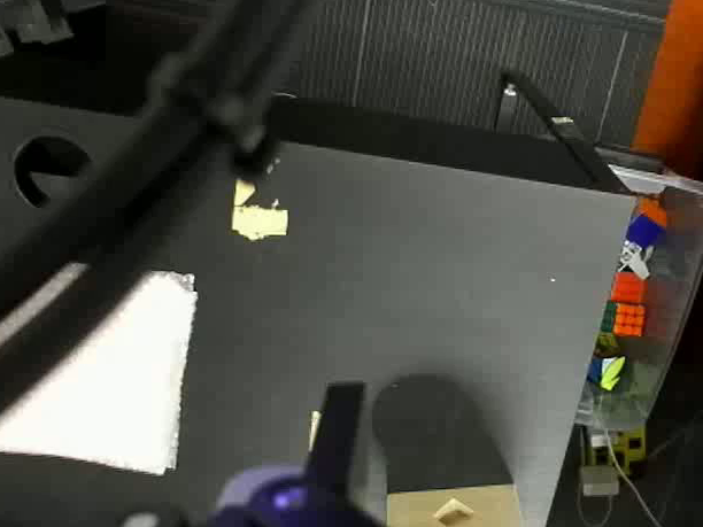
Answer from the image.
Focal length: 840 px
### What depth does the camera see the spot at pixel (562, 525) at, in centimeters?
194.3

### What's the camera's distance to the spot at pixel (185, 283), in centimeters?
81.5

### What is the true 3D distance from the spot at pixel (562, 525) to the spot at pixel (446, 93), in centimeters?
105.0

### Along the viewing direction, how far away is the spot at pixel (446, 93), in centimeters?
163.6

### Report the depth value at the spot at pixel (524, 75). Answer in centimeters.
155.5

